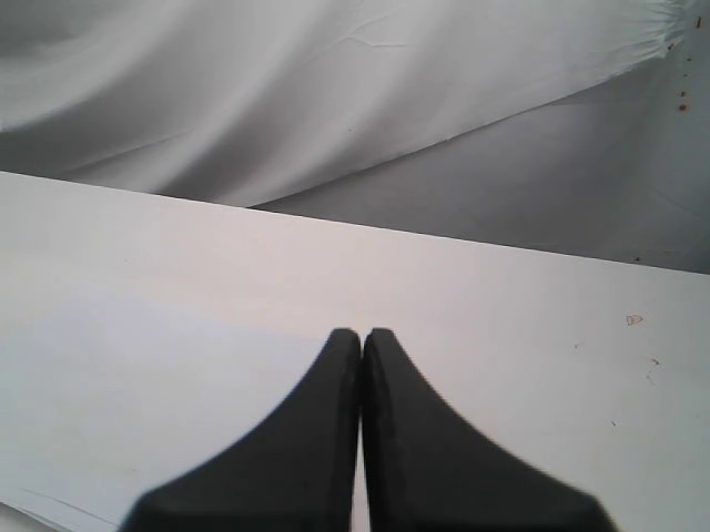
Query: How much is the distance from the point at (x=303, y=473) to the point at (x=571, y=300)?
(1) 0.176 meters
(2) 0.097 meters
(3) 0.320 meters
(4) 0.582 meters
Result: 4
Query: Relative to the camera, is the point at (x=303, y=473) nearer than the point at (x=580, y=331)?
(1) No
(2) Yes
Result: 2
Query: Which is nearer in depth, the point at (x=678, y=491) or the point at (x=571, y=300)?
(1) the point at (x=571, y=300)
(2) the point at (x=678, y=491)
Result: 2
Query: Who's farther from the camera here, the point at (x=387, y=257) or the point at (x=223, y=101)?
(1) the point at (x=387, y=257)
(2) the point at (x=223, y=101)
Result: 2
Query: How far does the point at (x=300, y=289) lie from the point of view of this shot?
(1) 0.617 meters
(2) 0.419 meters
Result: 1
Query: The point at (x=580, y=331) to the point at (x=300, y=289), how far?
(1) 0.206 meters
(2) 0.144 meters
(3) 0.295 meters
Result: 3
